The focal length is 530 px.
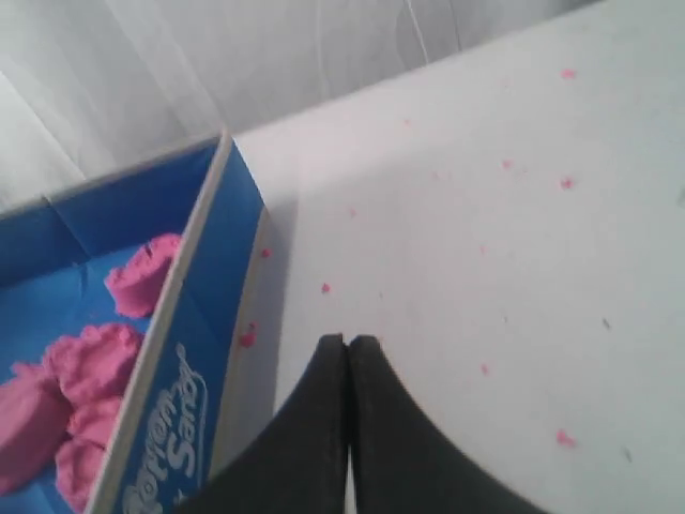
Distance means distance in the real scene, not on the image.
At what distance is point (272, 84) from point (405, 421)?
0.71m

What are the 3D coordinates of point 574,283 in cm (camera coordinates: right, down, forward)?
(14.1, 3.1, 32.2)

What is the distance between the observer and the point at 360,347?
0.354 ft

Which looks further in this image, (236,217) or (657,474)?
(236,217)

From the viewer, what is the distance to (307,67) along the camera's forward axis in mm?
732

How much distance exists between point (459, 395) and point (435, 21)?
55.2 centimetres

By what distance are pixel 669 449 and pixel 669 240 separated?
0.456 ft

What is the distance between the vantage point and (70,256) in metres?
0.56

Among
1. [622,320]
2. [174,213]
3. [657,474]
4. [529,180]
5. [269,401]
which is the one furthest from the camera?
[174,213]

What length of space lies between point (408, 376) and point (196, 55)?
1.882ft

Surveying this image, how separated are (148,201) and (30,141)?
0.39 metres

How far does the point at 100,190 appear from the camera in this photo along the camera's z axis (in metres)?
0.52

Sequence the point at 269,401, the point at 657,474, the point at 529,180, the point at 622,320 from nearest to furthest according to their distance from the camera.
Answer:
the point at 657,474 < the point at 622,320 < the point at 269,401 < the point at 529,180

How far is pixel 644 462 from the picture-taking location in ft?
0.76

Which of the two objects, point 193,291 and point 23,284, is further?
point 23,284

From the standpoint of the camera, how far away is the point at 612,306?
300 mm

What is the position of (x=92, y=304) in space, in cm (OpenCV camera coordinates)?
(-23.8, 6.9, 50.9)

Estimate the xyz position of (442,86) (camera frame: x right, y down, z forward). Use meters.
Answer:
(0.121, -0.175, 0.631)

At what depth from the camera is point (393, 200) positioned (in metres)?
0.47

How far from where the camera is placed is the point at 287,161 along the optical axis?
61.6cm

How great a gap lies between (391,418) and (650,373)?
0.771 ft

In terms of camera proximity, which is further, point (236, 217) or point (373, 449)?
point (236, 217)

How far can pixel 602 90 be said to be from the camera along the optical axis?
0.48 meters
